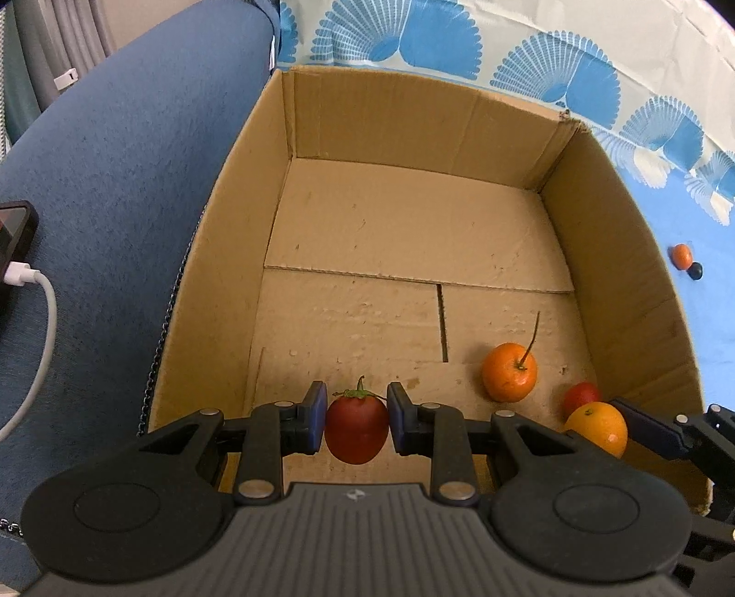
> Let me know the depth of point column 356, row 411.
132 millimetres
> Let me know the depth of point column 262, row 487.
60 millimetres
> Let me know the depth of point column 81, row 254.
134 millimetres
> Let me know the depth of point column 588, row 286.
244 millimetres
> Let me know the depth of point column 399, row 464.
193 millimetres
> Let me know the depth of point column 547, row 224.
297 millimetres
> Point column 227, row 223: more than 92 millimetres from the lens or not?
yes
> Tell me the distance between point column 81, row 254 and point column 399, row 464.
219 millimetres
